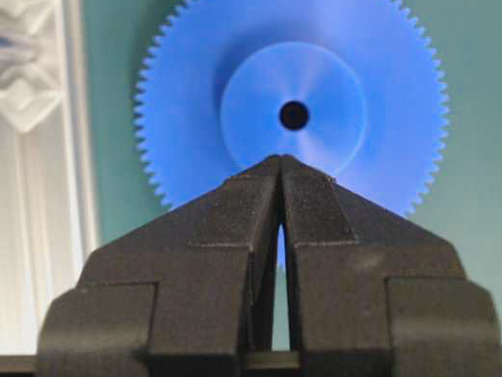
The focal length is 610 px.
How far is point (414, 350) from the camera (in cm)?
7.7
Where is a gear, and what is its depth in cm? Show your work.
Location: (295, 59)
Edge pixels: (142, 79), (444, 87)
Span in the image = √((444 - 142)² + (87 - 79)²) = 302 px
True span ≈ 12.0 cm
Distance from the camera = focal length × true span / span in the image = 610 × 12.0 / 302 = 24.2 cm
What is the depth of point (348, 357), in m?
0.083
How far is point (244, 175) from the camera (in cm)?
14.2
